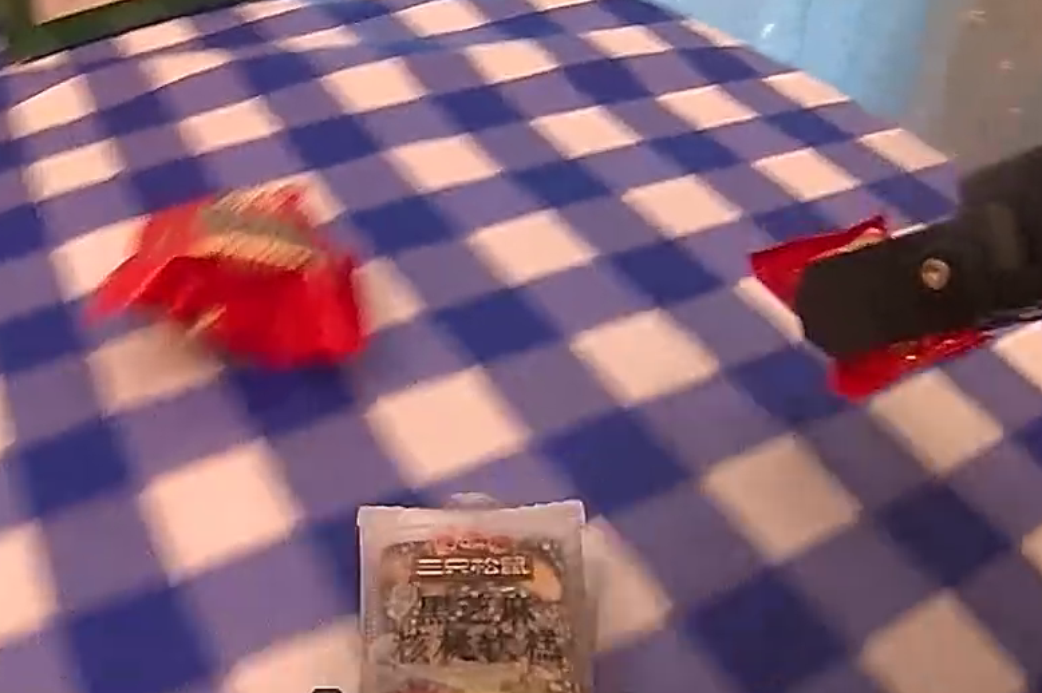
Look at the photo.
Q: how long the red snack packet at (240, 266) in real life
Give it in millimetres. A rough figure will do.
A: 62 mm.
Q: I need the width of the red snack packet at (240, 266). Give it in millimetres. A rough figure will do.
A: 40 mm.
